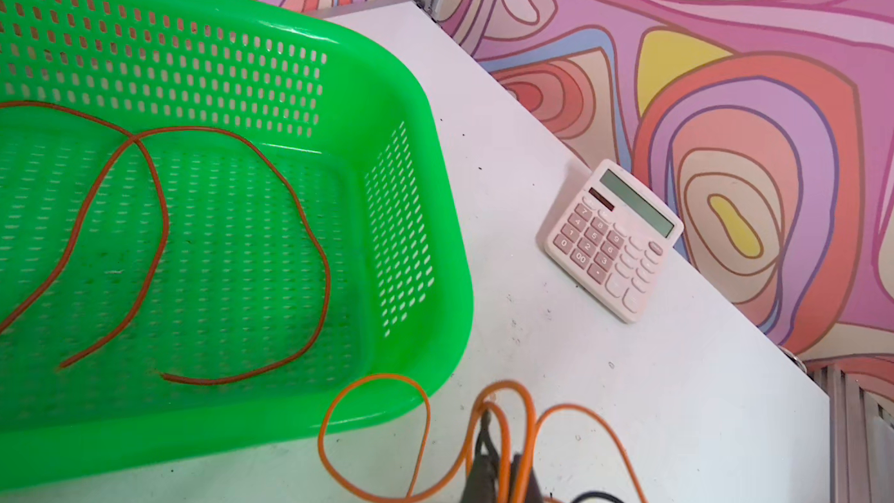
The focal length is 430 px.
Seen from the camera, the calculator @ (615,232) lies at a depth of 18in.
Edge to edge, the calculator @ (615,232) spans 5in.
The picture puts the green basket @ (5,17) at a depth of 10in.
